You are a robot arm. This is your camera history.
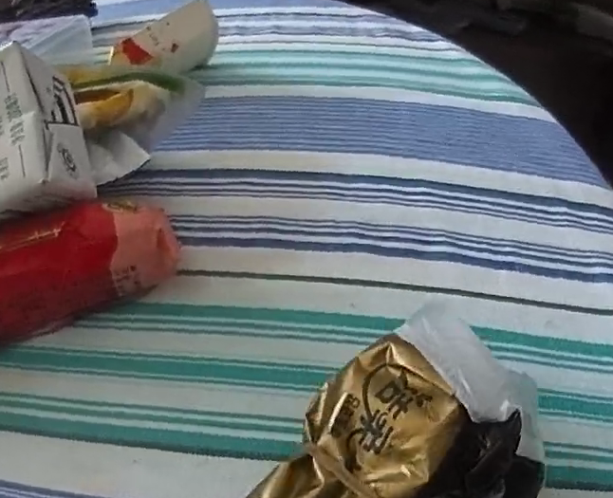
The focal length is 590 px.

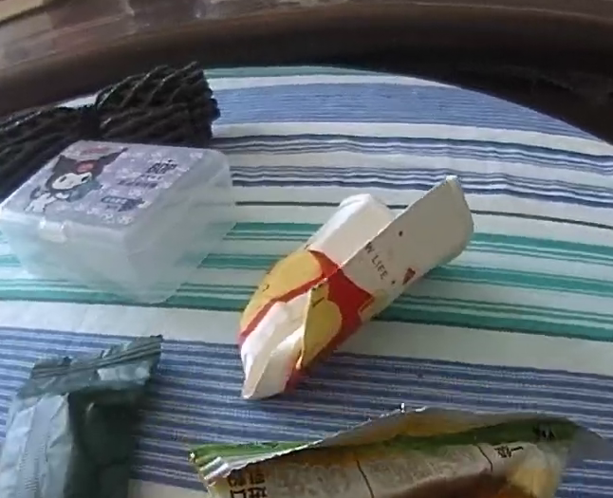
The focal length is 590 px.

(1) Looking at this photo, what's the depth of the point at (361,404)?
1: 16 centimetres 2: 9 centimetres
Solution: 1
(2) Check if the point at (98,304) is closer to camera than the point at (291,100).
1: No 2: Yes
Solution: 2
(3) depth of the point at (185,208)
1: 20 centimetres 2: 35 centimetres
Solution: 1
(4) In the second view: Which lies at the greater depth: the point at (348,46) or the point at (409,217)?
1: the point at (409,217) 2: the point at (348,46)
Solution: 2
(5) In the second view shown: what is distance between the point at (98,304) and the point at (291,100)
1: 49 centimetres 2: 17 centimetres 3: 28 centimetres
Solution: 2
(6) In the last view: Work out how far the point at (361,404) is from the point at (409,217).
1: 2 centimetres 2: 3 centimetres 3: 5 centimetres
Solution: 3
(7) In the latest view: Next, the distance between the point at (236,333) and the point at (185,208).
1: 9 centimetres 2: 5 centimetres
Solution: 2
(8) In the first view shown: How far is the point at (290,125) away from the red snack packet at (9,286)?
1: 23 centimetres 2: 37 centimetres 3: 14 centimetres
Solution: 3
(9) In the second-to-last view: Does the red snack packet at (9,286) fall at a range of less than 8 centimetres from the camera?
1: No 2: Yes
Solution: 1
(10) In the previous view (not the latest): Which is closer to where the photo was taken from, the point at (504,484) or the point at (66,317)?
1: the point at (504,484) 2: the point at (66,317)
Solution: 1
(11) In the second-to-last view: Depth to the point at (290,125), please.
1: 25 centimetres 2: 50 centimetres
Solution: 1
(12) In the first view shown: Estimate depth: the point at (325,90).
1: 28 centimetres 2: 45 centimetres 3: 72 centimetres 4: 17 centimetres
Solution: 1
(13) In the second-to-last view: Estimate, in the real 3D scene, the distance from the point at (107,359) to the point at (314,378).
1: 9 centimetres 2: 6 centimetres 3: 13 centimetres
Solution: 2
